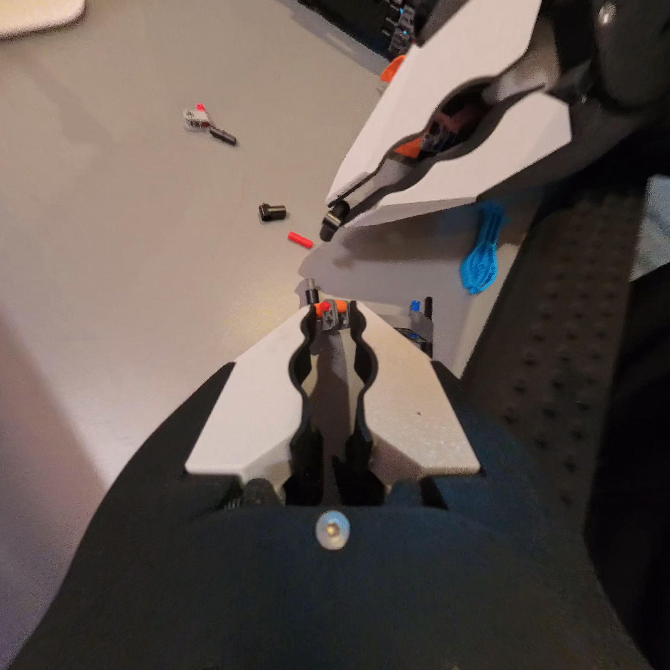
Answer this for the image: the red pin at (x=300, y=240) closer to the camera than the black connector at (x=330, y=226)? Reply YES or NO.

NO.

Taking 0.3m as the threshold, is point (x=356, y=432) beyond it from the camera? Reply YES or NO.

NO.

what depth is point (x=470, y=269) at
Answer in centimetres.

21.0cm.

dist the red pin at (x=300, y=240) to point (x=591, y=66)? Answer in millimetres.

144mm.

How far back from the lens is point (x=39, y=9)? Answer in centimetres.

17.0cm.

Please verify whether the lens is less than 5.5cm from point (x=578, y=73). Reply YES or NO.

NO.

